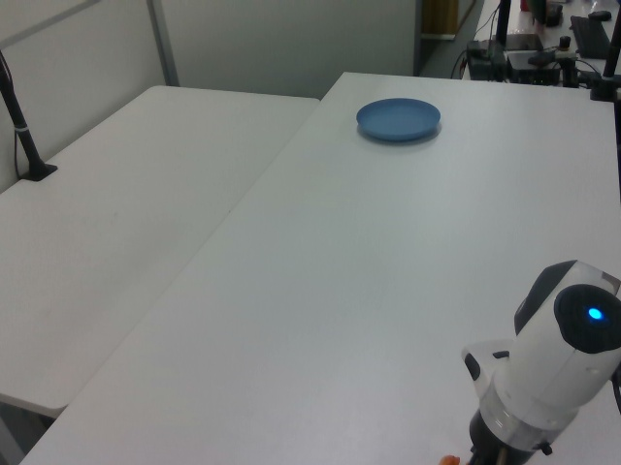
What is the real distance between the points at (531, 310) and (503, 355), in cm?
8.3
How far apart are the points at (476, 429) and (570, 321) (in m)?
0.202
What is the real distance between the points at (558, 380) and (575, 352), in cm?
3.6
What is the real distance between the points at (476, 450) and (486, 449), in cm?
1.8
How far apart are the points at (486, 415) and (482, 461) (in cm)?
7.2
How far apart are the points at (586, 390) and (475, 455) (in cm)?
20.4
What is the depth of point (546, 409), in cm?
56.3
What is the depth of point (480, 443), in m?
0.652
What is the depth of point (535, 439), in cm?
59.3
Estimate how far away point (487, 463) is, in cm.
65.6
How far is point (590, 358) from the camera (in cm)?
51.0
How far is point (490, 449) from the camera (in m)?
0.642
